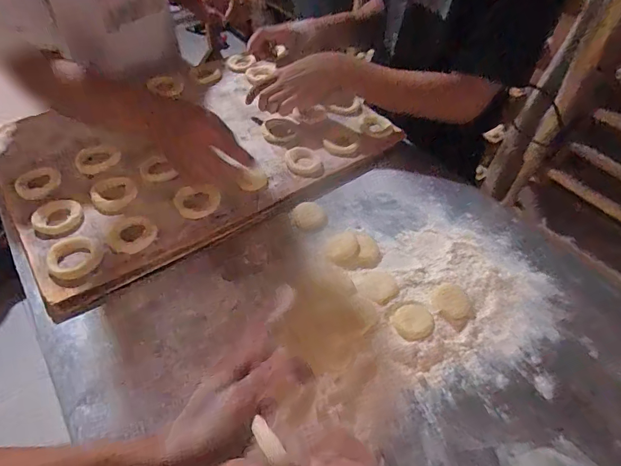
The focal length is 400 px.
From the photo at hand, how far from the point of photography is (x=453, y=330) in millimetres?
482

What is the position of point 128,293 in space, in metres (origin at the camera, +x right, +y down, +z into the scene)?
(-0.237, 0.079, 0.522)

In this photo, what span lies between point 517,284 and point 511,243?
77mm

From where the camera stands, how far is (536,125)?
142.5cm

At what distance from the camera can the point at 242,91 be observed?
797 millimetres

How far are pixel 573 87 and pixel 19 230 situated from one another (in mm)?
1539

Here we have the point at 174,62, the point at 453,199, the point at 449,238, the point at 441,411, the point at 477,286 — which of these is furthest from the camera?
the point at 174,62

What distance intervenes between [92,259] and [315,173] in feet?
1.138

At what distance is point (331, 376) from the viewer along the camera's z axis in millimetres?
433

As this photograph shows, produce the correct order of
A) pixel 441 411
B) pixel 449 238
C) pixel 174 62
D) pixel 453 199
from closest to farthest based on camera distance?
pixel 441 411
pixel 449 238
pixel 453 199
pixel 174 62

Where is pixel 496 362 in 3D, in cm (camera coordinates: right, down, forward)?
(21.7, 15.1, 46.8)

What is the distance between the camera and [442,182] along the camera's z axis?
68.2 centimetres

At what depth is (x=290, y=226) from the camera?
0.596 metres

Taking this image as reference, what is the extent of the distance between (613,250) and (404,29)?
1.433 metres

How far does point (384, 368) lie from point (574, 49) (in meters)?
1.310

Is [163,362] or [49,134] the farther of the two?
[49,134]

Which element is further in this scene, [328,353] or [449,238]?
[449,238]

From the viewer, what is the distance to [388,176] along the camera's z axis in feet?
2.235

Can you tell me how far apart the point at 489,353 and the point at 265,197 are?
374mm

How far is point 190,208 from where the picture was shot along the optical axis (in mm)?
581

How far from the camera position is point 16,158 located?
646 mm

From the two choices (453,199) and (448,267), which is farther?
(453,199)

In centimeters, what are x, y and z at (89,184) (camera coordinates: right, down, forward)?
(-33.1, -7.3, 60.0)
